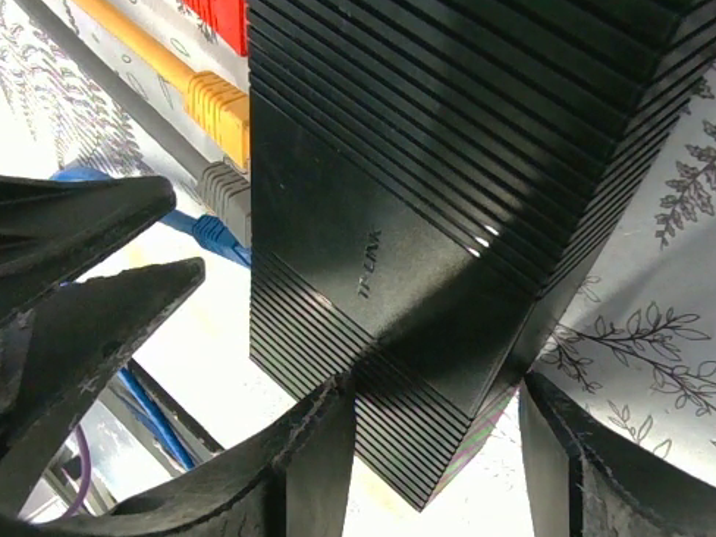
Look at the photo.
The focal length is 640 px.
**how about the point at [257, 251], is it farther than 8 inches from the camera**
No.

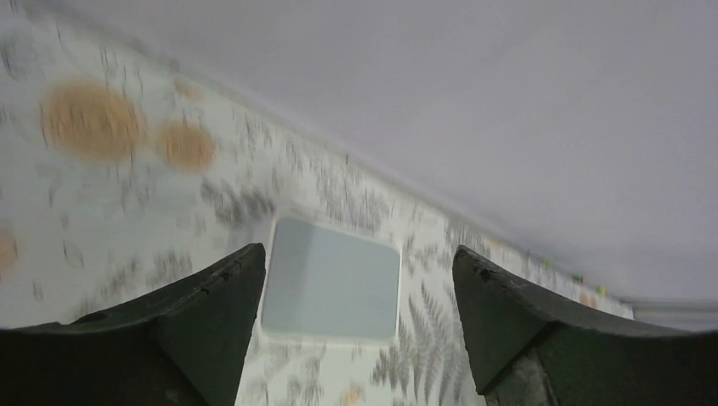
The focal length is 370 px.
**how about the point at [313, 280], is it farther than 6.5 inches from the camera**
Yes.

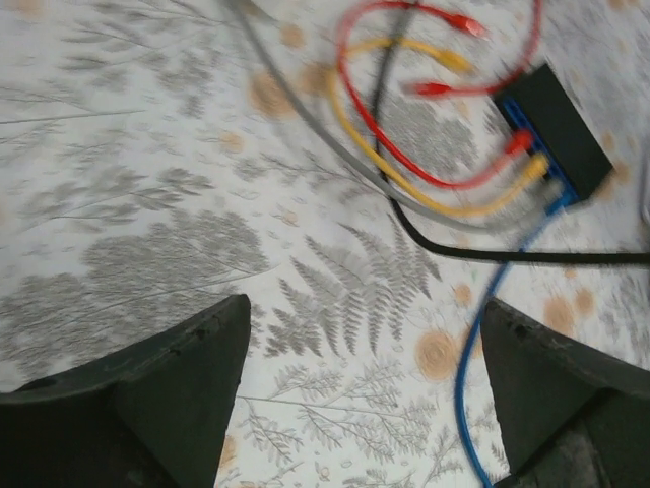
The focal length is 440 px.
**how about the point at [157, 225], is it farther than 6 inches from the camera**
Yes.

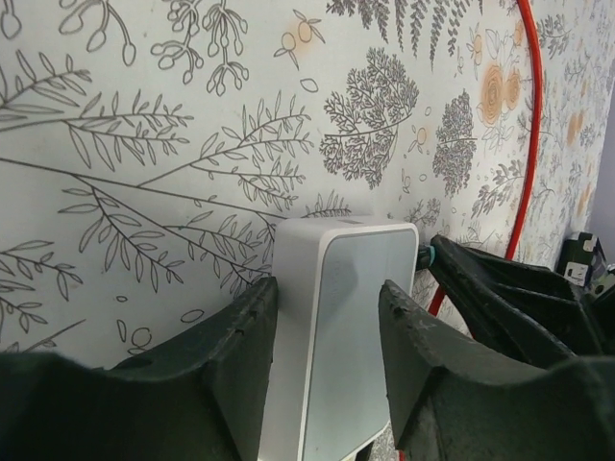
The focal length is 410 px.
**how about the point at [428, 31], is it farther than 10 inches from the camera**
No.

